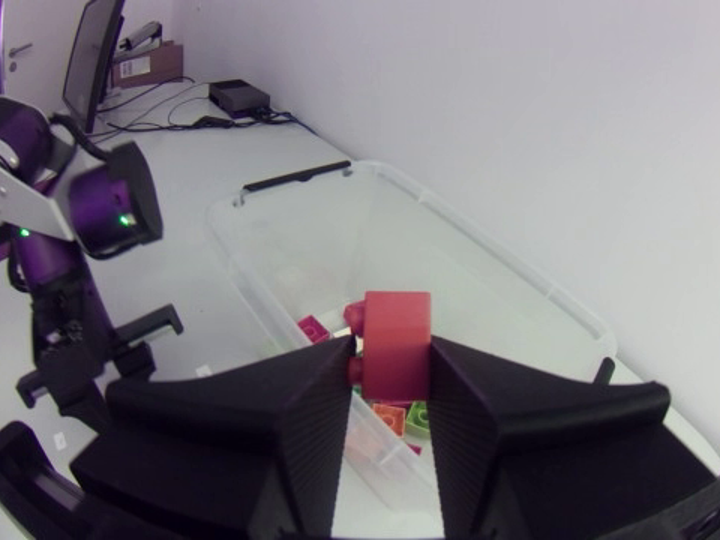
From where the picture was taken, the container seen at (422, 225) is about 32.2 cm away.
Measured point to point, point (132, 305) and point (600, 272) are 64.5 cm apart.
Of the two, point (132, 305) and the red brick seen at (395, 344), the one nearest the camera is the red brick seen at (395, 344).
Point (539, 278) sits 25.5 cm from the camera.
Taking point (372, 216) as the reference, point (455, 15) is farther away by 6.7 cm.
The actual distance between the container seen at (422, 225) and point (494, 266) is close to 8.0 cm.
